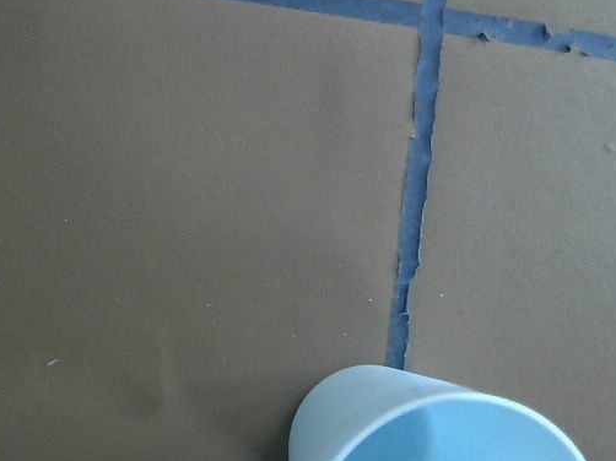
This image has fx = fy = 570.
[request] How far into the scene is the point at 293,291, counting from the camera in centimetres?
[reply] Approx. 21.4 cm.
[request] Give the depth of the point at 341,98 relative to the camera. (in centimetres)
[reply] Approx. 21.9 cm.
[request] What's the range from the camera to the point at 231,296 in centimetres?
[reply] Approx. 21.0 cm.
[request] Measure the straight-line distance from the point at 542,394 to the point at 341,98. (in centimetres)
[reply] Approx. 14.1 cm.
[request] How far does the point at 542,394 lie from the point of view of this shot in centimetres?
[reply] Approx. 23.1 cm.
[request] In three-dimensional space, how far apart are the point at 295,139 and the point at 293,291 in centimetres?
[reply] Approx. 5.7 cm.
